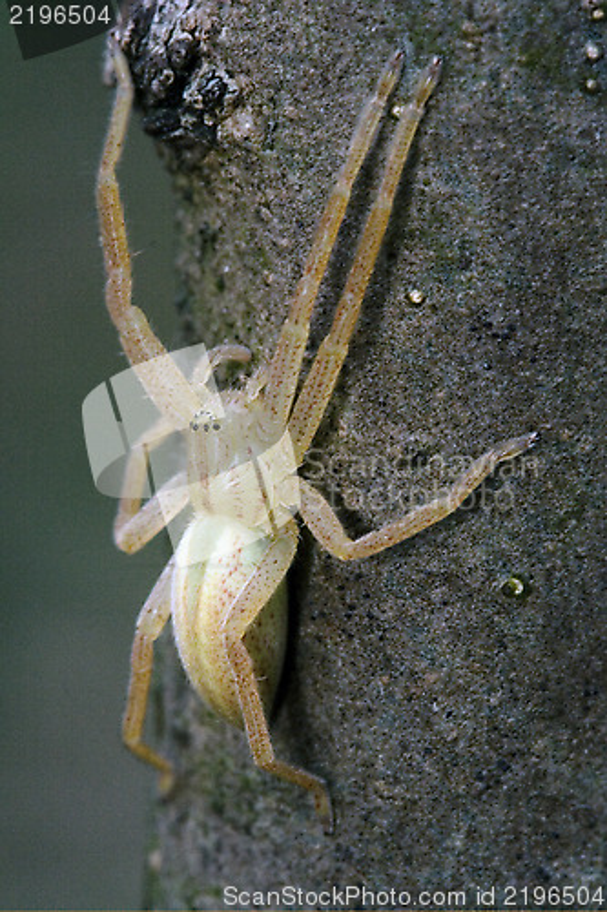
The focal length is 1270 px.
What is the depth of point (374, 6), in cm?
4.6
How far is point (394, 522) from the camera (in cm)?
4.8
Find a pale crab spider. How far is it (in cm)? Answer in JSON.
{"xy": [250, 427], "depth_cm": 5.6}
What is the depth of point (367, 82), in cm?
4.6
